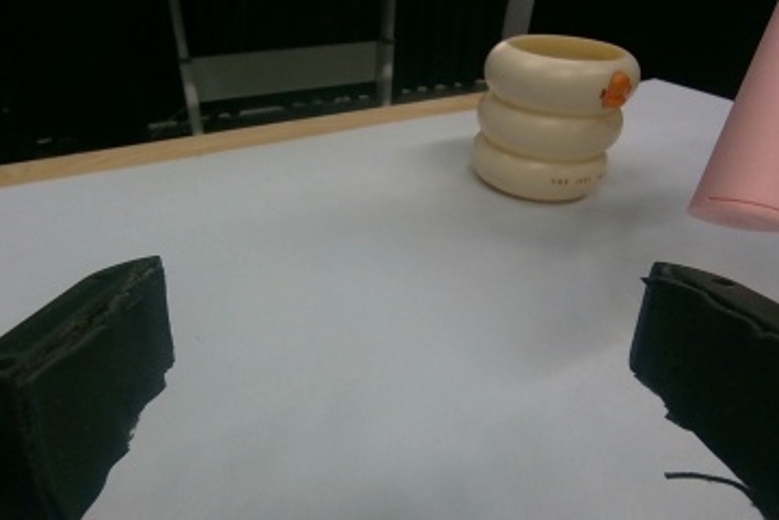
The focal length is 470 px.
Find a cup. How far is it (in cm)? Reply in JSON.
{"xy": [561, 81], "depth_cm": 29.6}
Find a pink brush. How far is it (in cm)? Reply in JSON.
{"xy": [743, 200], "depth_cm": 16.8}
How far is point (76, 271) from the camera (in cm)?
27.3
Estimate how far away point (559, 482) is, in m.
0.176
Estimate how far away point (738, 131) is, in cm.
17.7
